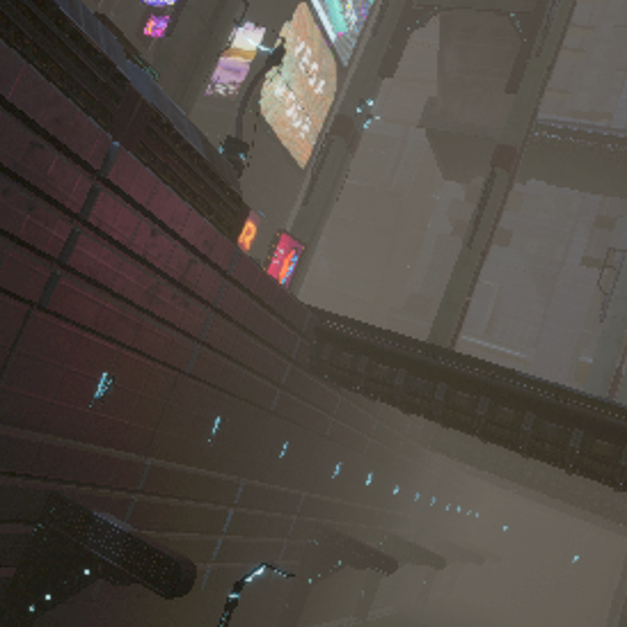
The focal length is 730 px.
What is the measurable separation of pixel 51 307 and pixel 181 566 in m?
5.50

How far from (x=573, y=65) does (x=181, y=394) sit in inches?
1893

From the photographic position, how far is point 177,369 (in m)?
18.5

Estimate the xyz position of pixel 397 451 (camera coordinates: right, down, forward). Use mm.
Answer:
(4339, 7484, 41405)

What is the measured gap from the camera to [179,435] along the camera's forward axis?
19.9 meters

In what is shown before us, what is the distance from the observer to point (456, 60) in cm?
3743

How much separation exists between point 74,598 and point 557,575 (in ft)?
220

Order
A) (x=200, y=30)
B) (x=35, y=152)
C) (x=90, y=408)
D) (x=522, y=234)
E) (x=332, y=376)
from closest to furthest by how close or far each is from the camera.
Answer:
(x=35, y=152) < (x=90, y=408) < (x=200, y=30) < (x=332, y=376) < (x=522, y=234)

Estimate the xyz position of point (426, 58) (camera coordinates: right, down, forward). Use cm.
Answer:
(1040, -2419, 6946)

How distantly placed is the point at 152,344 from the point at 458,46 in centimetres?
2662

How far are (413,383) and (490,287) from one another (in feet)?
98.3

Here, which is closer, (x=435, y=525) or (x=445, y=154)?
(x=445, y=154)

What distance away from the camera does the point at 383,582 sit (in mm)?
47413

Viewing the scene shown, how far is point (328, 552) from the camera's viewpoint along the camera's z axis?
102ft

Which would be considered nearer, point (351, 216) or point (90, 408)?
point (90, 408)

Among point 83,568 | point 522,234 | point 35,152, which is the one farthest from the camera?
point 522,234

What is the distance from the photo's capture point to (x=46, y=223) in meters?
12.9

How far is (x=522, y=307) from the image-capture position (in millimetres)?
51873

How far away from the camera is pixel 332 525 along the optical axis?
111ft

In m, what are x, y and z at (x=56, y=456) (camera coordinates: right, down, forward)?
(-5.47, 3.00, 15.12)

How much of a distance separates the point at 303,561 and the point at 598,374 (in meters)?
14.7

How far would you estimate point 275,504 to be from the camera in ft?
88.7

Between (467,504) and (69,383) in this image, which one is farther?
(467,504)
